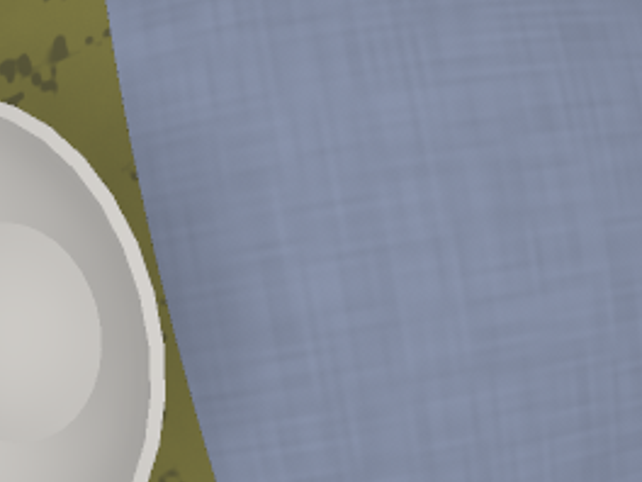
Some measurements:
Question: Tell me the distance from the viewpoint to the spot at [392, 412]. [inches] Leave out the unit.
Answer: 5.8

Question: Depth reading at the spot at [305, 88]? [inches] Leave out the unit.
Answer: 5.9

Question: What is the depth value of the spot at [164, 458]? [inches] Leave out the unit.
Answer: 5.9

